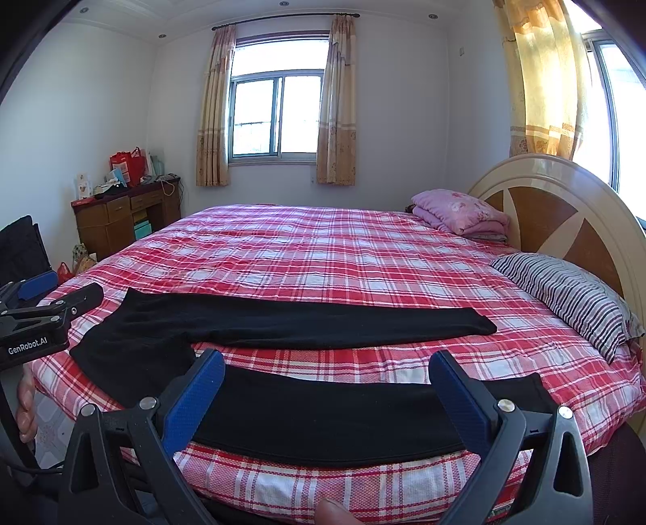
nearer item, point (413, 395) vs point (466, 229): Point (413, 395)
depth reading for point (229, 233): 99.0 centimetres
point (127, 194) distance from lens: 155.5 centimetres
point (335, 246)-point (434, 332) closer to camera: Point (434, 332)
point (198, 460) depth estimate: 22.0 centimetres
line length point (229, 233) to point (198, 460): 91.1 centimetres
